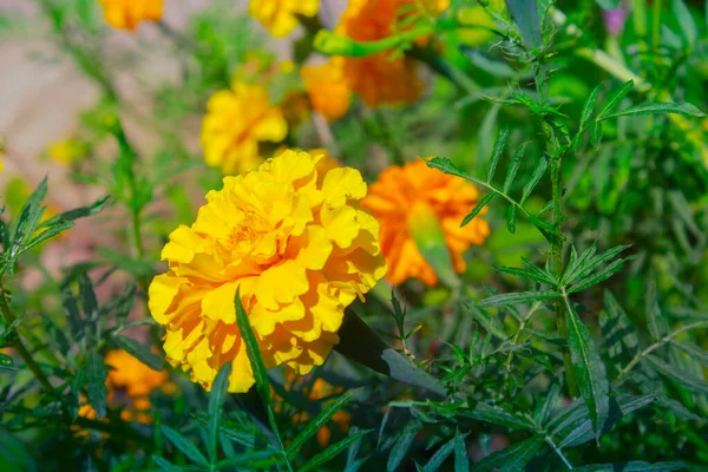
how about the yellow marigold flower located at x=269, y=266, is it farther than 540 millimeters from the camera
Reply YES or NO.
NO
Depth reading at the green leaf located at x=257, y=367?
~267 millimeters
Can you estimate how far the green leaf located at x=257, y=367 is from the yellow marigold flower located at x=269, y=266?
~43 millimeters
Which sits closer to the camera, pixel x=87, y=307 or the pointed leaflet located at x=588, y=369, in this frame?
the pointed leaflet located at x=588, y=369
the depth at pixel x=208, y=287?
~299 millimeters
